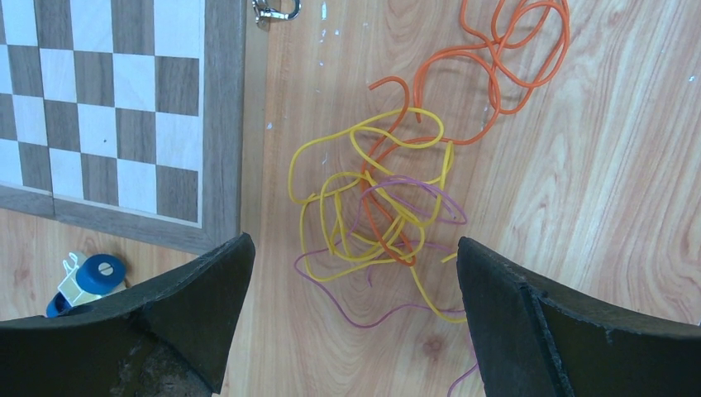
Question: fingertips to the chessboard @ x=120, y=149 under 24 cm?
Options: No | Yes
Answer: Yes

